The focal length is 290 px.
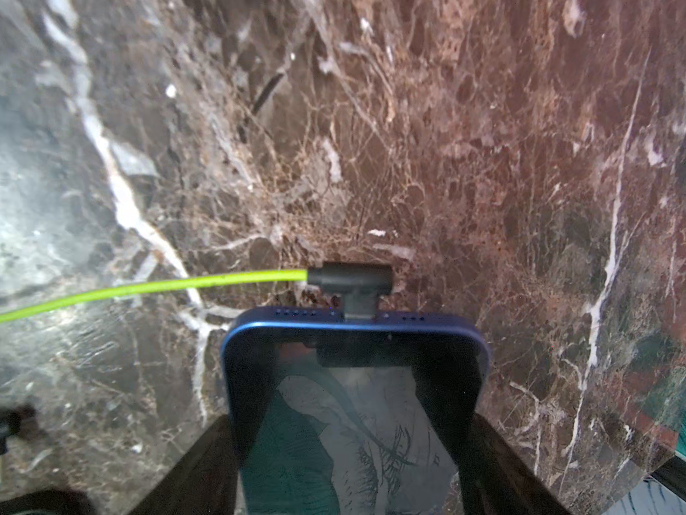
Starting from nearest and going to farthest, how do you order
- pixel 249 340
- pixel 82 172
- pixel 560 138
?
1. pixel 249 340
2. pixel 82 172
3. pixel 560 138

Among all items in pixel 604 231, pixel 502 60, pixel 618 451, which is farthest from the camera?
pixel 618 451

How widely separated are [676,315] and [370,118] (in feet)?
1.068

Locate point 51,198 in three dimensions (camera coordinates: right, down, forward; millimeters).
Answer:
(-92, -17, 92)

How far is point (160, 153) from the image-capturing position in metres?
0.098

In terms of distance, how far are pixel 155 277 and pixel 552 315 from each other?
0.747ft

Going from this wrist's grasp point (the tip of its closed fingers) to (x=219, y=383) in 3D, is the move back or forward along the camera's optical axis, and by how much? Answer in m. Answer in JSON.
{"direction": "forward", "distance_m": 0.032}

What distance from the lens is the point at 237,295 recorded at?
0.118 metres

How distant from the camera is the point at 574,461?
0.855 feet

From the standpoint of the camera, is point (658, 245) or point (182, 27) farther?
point (658, 245)

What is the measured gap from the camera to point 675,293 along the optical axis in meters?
0.236

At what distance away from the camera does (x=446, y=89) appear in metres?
0.125

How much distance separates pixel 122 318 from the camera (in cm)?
10.7

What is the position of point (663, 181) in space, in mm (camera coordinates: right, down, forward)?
(214, -47, 191)

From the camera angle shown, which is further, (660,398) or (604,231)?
(660,398)

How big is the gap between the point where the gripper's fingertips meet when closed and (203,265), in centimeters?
7.6

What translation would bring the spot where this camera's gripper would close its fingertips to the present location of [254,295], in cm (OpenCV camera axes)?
(-3.9, -3.8, 2.7)

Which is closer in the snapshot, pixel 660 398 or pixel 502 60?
pixel 502 60

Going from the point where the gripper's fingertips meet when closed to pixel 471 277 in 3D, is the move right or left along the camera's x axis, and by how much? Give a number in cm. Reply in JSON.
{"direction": "right", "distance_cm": 6.9}

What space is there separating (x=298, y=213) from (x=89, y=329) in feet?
0.280

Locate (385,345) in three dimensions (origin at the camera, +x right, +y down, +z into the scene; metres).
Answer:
(0.011, 0.021, 0.072)

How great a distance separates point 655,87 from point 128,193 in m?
0.269

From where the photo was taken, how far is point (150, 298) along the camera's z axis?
0.355 feet

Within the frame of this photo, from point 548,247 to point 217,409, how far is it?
197 millimetres

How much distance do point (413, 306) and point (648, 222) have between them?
0.188 metres

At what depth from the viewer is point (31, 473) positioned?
0.361 ft

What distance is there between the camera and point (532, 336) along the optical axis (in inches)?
7.45
